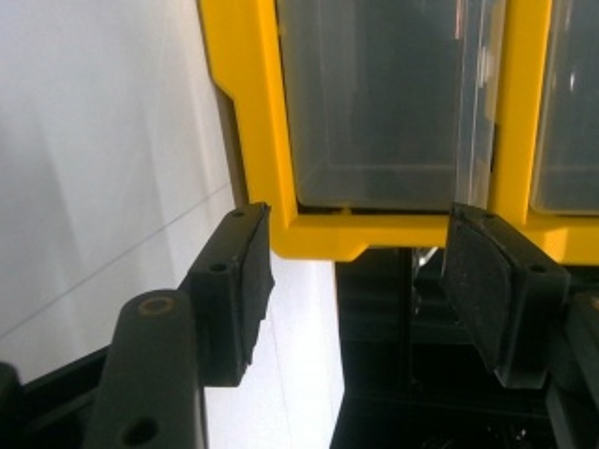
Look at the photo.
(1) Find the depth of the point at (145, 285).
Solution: 12.6 cm.
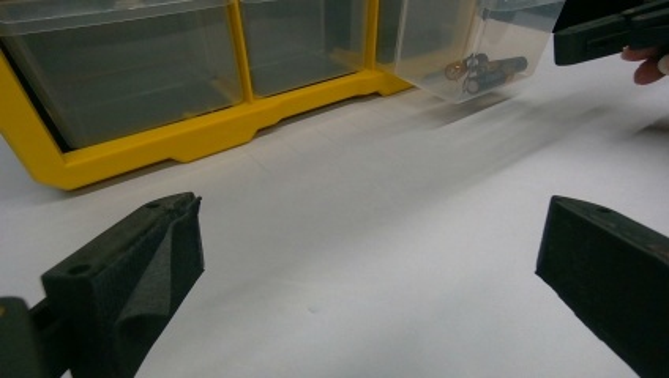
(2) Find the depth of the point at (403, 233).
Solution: 18.8 cm.
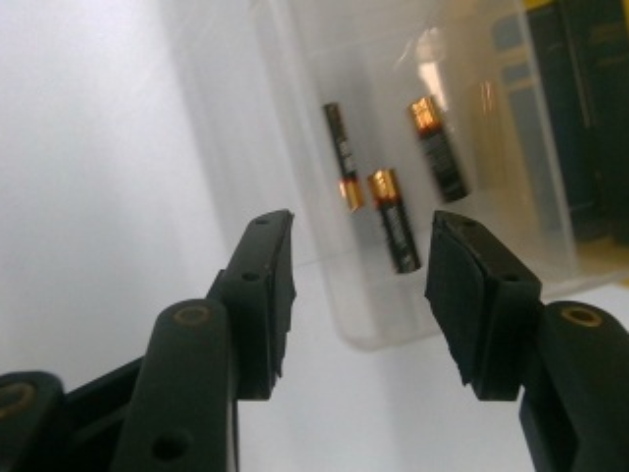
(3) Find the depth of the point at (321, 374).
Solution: 24.0 cm.
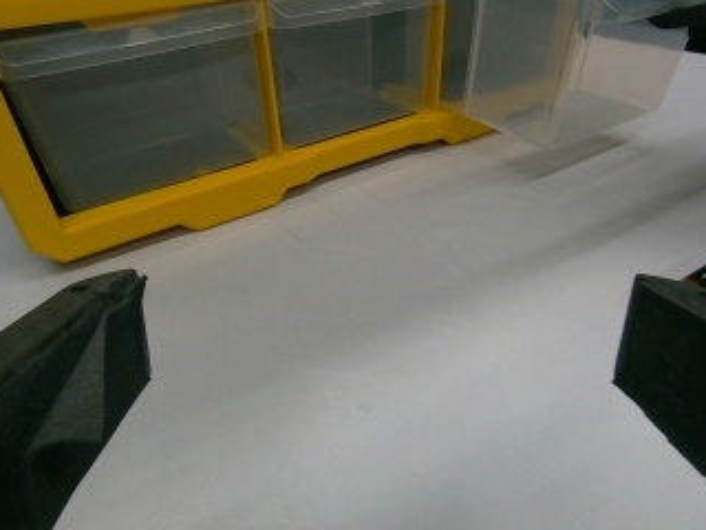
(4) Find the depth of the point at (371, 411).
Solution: 16.6 cm.
